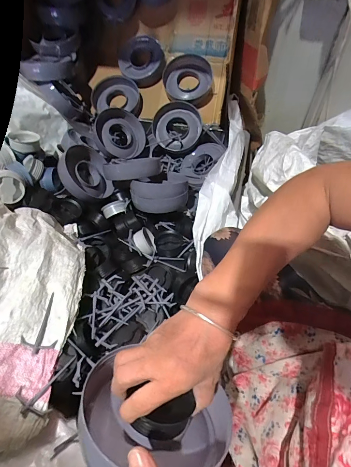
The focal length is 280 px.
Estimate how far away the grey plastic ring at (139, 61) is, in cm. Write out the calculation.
Edge pixels: (142, 35), (142, 88)
Real size ~ 17.0 cm
Apparent size = 88 - 35 = 53 px
Depth = focal length * real size / apparent size = 280 * 17.0 / 53 = 89.8 cm
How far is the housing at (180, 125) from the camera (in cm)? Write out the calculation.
Edge pixels: (177, 101), (177, 156)
Real size ~ 17.5 cm
Apparent size = 156 - 101 = 55 px
Depth = focal length * real size / apparent size = 280 * 17.5 / 55 = 89.1 cm
